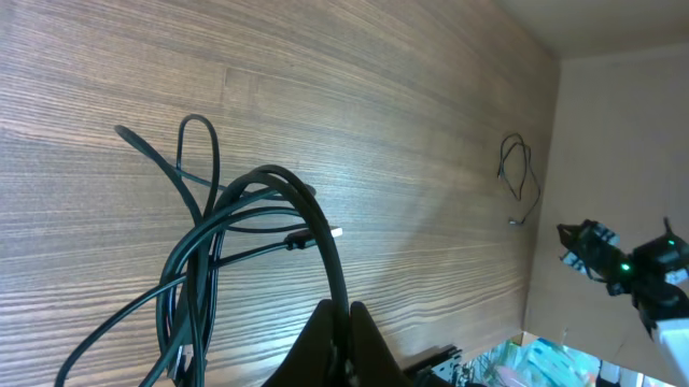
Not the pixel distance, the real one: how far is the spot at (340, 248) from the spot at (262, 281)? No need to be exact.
Around 0.13 meters
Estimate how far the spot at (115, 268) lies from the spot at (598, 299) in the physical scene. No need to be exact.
Around 1.06 meters
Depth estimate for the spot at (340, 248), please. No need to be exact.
Around 0.50 meters
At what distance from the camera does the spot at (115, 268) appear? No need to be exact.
Around 0.32 meters
